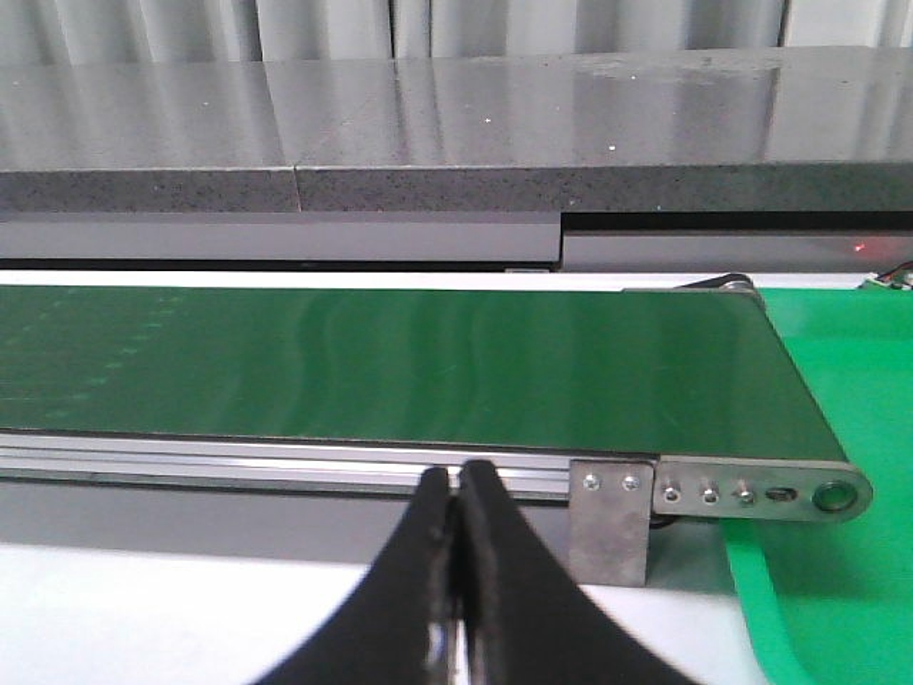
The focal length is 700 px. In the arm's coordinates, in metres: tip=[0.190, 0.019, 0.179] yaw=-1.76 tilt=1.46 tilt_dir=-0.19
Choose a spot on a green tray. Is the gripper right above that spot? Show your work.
Green tray: at (825, 591)
Spot straight below the gripper: below the picture
Gap right in the picture ≈ 0.152 m
Gap up in the picture ≈ 0.132 m
Picture right, in the arm's axes = (cos(yaw), sin(yaw)) = (cos(-1.76), sin(-1.76)) = (-0.188, -0.982)
Picture up, in the arm's axes = (-sin(yaw), cos(yaw)) = (0.982, -0.188)
Move = gap right × picture right + gap up × picture up = 0.152 × (-0.188, -0.982) + 0.132 × (0.982, -0.188) = (0.101, -0.174) m
Target = tip + move = (0.190, 0.019) + (0.101, -0.174) = (0.291, -0.155) m
Length of the move = √(0.101² + (-0.174)²) = 0.201 m
Lined up (within 0.02 m)? 0.201 ≥ 0.02, so no
